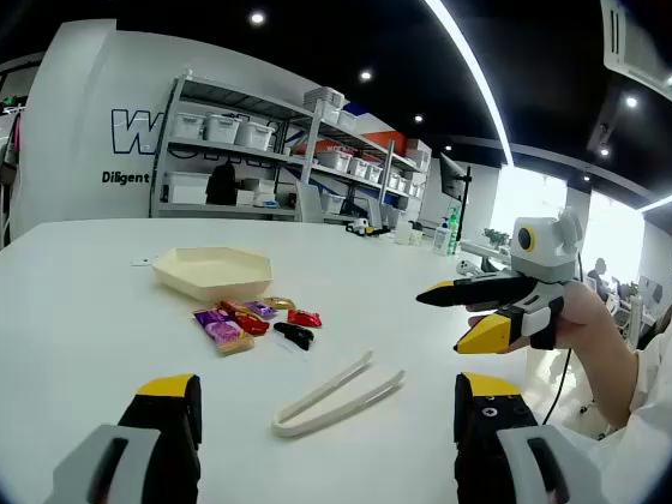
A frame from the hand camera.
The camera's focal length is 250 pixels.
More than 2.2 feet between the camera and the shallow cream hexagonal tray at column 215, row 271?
No

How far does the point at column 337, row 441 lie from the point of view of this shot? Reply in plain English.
Estimated at 0.5 feet.

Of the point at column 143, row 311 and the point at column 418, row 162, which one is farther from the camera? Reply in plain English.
The farther one is the point at column 418, row 162.

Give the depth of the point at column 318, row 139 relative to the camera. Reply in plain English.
That's 10.8 feet.

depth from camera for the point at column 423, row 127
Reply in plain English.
Approximately 15.2 feet.

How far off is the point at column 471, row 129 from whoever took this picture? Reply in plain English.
Close to 13.2 feet.

